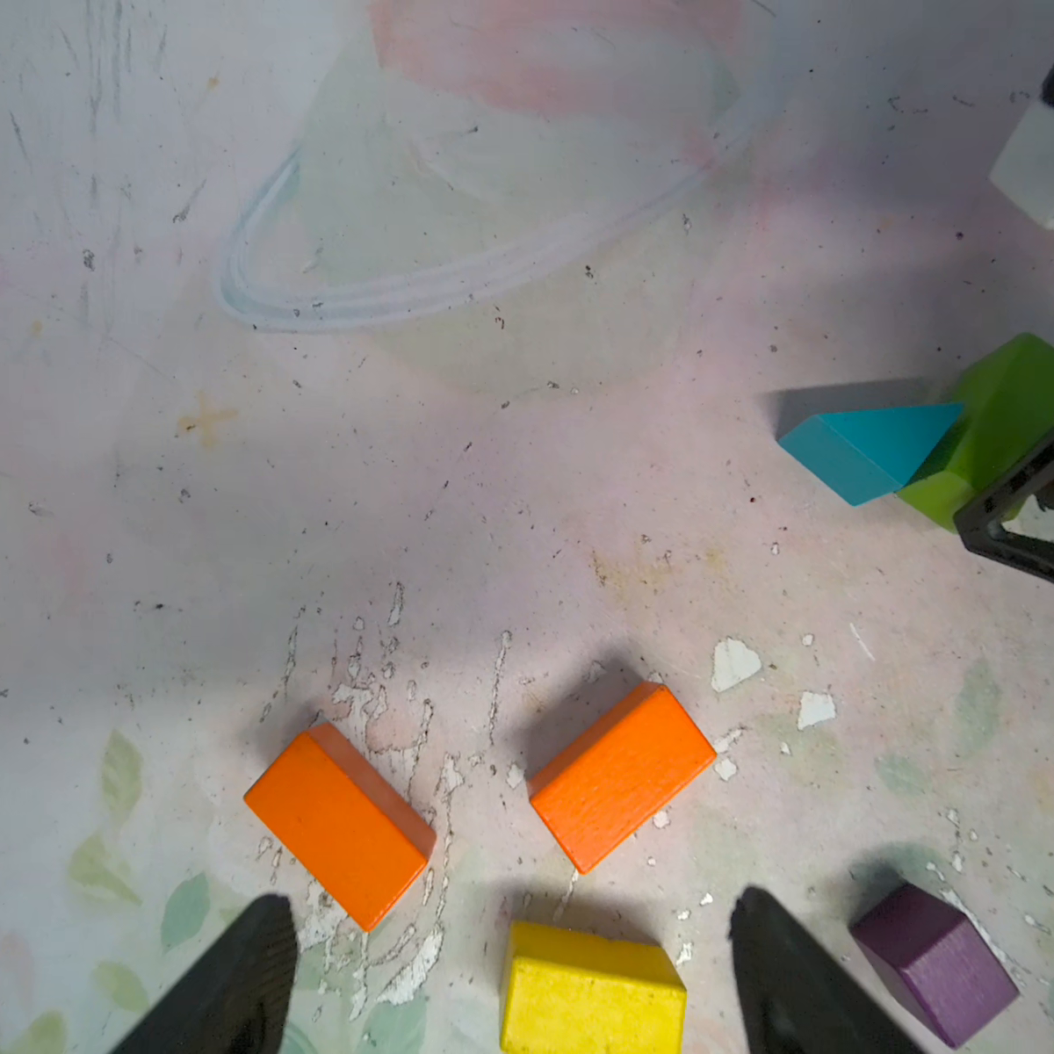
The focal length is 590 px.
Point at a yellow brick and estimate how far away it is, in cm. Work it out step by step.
Position in the image: (588, 990)
Edges: (507, 986), (686, 1003)
Apparent size = sqrt((686 - 507)^2 + (1003 - 986)^2) = 180 px
True size: about 5.8 cm
Distance from the camera = focal length * true size / apparent size = 590 * 5.8 / 180 = 19.0 cm
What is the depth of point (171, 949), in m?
0.22
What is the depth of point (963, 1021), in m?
0.19
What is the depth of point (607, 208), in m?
0.25
